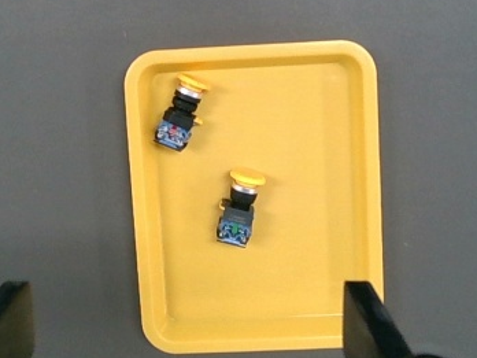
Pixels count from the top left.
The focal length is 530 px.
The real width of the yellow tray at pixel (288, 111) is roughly 26.6cm.
